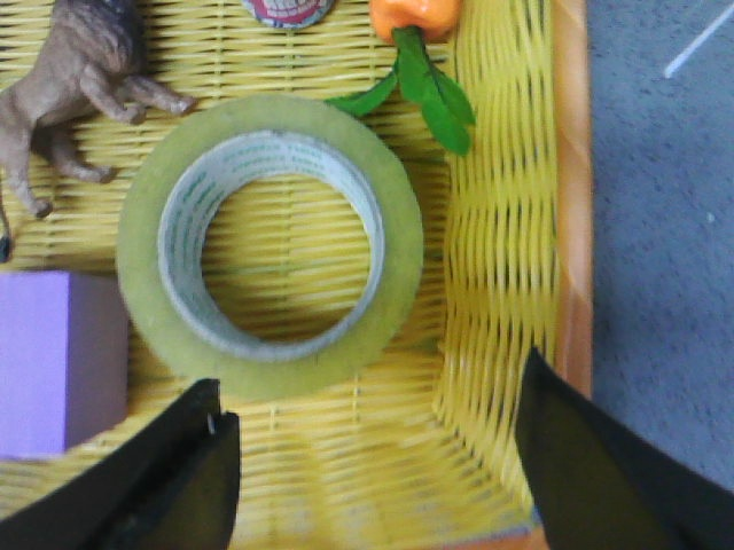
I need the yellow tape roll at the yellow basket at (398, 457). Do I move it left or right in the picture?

Right.

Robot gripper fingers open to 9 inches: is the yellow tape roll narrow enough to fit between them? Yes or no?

Yes.

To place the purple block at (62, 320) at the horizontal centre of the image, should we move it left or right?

Right.

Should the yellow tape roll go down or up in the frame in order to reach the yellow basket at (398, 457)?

Down.

